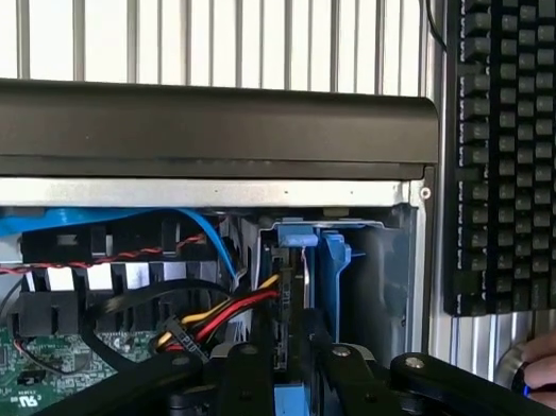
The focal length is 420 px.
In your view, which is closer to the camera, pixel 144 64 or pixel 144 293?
pixel 144 293

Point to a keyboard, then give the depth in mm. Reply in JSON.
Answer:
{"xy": [515, 126], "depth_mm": 351}

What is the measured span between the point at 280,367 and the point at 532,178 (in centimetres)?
28.2

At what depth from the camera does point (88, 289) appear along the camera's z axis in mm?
229

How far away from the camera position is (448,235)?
0.36 meters

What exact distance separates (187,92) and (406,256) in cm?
12.3

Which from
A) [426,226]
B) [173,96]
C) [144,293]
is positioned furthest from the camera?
[144,293]

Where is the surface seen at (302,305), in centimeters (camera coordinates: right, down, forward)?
(1.1, 4.5, 19.4)

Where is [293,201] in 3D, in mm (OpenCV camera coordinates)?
(6, -3, 172)

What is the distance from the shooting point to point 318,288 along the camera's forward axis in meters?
0.23

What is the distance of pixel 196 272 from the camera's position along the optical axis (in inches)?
9.38

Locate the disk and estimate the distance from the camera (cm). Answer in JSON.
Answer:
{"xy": [332, 263], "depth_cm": 22.0}

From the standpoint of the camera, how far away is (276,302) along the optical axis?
182mm

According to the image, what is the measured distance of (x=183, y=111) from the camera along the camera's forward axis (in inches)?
6.31

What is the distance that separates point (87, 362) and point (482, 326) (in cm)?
34.4

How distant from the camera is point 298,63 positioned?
345mm

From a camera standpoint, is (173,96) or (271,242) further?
(271,242)

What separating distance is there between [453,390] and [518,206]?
0.31m

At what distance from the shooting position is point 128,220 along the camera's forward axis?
22.2 centimetres
